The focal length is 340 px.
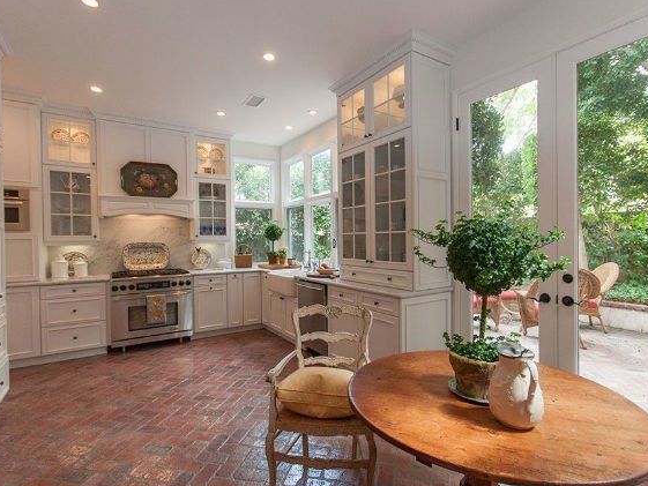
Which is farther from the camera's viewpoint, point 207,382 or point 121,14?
point 207,382

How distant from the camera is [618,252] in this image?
208 cm

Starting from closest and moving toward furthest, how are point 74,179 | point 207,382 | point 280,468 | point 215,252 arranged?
point 280,468 < point 207,382 < point 74,179 < point 215,252

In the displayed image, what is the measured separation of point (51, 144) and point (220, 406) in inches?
147

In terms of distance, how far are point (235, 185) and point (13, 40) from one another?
10.1ft

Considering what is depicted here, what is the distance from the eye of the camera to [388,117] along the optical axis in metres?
3.02

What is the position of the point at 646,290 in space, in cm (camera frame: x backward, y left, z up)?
(-200, -192, -28)

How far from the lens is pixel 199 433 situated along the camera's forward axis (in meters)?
2.37

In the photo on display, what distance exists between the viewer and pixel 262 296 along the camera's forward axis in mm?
5022

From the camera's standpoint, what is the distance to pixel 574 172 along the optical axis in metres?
2.19

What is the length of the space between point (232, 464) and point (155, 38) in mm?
3163

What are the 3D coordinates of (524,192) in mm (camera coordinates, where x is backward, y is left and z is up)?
(-2496, -1500, 381)

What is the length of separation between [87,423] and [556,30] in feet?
14.3

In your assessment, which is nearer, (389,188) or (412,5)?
(412,5)

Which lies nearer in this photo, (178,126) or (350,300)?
(350,300)

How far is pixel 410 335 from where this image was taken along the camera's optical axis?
109 inches

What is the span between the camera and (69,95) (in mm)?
3724

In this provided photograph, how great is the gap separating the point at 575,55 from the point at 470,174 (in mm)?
1028

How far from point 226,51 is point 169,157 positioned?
225 cm

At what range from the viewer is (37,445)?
2251mm

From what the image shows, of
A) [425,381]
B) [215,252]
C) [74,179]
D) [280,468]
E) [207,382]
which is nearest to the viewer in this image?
[425,381]

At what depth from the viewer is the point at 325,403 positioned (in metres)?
1.69

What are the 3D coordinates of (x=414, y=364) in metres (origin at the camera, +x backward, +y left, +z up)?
(-1.57, -0.42, -0.56)
